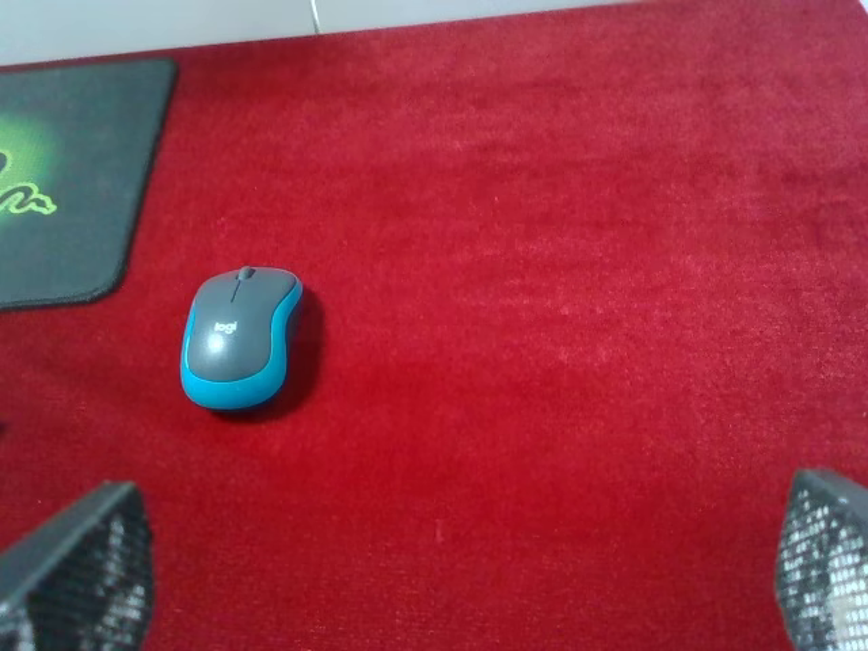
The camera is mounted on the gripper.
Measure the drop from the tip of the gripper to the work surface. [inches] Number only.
9.5
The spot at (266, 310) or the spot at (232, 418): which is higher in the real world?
spot at (266, 310)
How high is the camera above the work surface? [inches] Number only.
13.9
